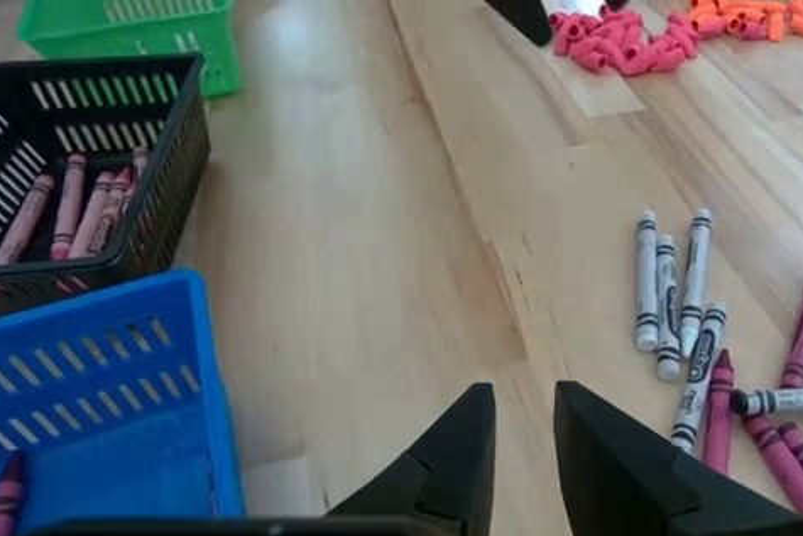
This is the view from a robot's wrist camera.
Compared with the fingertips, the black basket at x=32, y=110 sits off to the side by 25 cm to the left.
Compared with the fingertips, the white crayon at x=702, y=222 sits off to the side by 10 cm to the right.
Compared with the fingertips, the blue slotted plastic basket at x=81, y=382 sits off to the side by 15 cm to the left.
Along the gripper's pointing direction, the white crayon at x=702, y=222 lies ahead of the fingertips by 18 cm.
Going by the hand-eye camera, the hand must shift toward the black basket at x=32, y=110 up.
